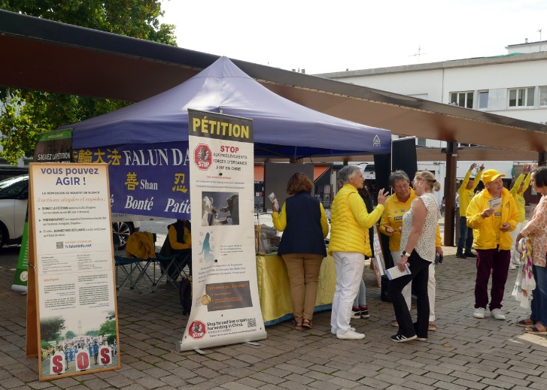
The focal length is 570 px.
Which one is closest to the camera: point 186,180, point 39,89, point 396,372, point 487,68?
point 396,372

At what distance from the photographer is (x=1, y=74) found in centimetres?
721

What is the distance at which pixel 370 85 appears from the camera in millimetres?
41336

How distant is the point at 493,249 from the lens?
6594 millimetres

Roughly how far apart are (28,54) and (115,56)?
3.11 ft

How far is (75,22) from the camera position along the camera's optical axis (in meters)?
13.2

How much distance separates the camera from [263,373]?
4.84m

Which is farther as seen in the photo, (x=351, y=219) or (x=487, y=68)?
(x=487, y=68)

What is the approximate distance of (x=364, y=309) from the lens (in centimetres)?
690

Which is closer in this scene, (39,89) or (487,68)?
(39,89)

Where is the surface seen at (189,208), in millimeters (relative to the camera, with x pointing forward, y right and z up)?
(5388, -786, -127)

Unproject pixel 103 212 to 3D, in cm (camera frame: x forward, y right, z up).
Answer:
(497, -148, -15)

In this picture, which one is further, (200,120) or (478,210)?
(478,210)

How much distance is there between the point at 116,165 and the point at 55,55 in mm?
1425

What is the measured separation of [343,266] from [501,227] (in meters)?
1.95

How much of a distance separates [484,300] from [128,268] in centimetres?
648

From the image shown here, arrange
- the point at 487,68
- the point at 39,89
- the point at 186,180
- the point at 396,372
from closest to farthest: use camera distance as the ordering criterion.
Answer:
1. the point at 396,372
2. the point at 186,180
3. the point at 39,89
4. the point at 487,68

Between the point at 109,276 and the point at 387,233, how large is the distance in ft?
10.7

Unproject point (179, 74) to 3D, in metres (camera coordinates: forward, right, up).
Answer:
(7.68, -1.26, 1.62)

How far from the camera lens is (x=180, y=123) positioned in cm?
566

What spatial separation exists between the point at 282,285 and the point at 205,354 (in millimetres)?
1439

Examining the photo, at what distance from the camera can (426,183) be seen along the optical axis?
597cm

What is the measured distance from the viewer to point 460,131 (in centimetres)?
1384
